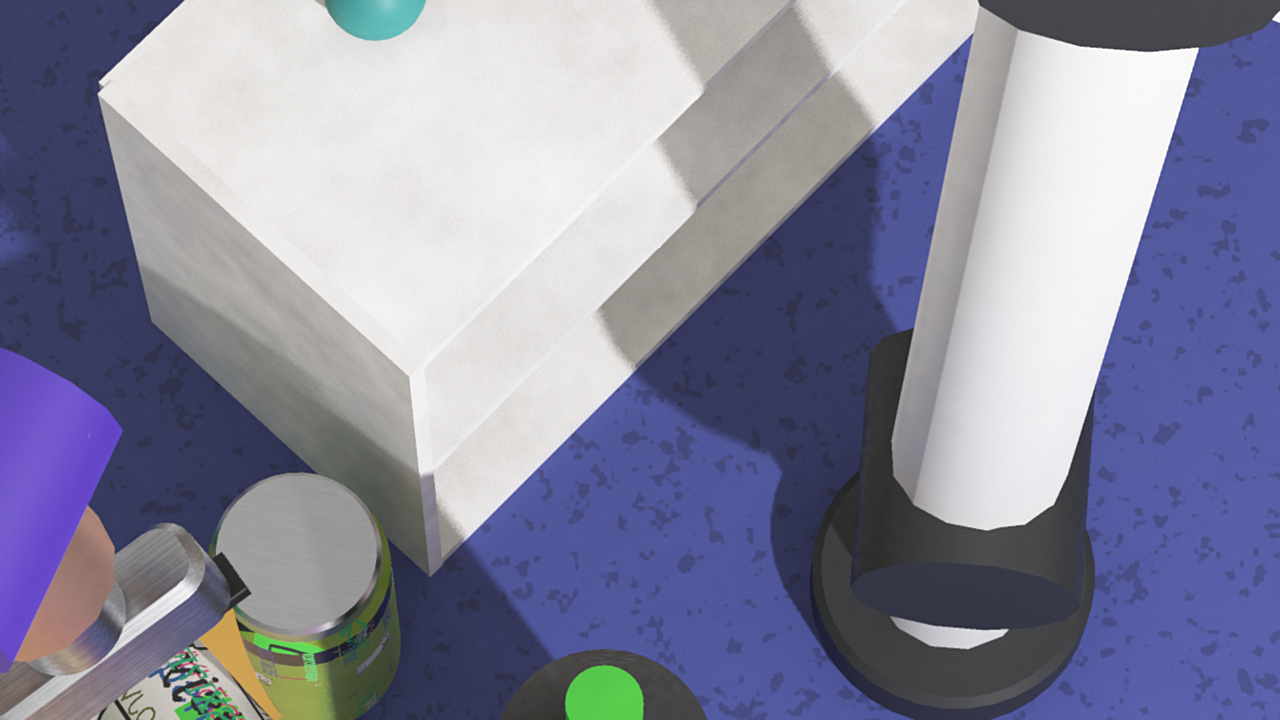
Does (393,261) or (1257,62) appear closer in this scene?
(393,261)

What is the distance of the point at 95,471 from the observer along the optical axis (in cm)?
195.6

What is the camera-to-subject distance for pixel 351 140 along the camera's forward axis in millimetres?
2175

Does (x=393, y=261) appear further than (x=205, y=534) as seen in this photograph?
No

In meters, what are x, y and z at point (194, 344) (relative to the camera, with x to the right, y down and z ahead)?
(-0.201, -0.007, 2.412)

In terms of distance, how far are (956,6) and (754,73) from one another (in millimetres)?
190

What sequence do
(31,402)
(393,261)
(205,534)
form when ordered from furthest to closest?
(205,534)
(393,261)
(31,402)

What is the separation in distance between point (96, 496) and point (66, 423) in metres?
0.485

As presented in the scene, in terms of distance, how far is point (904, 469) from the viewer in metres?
2.189

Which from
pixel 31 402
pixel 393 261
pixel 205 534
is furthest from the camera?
pixel 205 534

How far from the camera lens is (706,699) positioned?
2390 mm

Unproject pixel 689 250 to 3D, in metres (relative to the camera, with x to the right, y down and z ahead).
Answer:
(0.023, -0.050, 2.450)

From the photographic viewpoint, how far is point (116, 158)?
7.365ft

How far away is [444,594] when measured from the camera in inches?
94.67

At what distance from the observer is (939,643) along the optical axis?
235.7 cm

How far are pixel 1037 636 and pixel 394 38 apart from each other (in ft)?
1.355

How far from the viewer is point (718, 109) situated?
232.7 centimetres

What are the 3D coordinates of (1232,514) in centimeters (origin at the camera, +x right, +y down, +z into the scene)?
(26.8, 7.0, 242.0)

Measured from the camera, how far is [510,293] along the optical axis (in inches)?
90.50

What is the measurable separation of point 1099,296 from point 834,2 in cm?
42.9

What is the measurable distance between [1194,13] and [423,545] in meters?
0.805

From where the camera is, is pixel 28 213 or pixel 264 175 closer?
pixel 264 175

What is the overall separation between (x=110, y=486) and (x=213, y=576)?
0.367 m
